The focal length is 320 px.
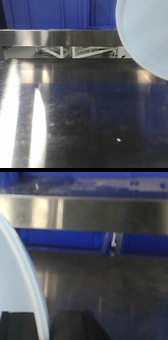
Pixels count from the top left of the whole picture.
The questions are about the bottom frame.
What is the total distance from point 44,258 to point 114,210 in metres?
0.143

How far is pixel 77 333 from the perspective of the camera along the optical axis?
10.1cm

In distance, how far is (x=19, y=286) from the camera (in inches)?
5.29

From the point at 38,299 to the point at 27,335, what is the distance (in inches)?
0.56

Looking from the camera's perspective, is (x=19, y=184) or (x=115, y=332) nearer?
(x=115, y=332)

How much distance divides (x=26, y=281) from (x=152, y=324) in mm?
326

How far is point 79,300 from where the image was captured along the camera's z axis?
1.495 feet

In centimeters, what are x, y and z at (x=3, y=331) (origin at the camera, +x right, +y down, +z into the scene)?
(-2.6, 2.4, 10.1)

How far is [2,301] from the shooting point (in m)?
0.142

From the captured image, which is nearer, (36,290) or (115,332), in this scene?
(36,290)

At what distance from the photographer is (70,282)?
48.9cm

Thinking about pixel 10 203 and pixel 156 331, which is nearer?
pixel 156 331

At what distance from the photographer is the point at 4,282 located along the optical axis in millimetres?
140

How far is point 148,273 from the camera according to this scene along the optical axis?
509 millimetres

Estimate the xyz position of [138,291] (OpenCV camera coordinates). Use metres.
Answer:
(0.076, 0.050, 0.471)

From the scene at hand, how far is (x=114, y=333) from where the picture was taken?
40.0 cm

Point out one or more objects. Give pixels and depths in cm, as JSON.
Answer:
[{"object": "steel shelf", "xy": [116, 215], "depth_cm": 51.4}]

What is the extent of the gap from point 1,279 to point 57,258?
1.351 feet
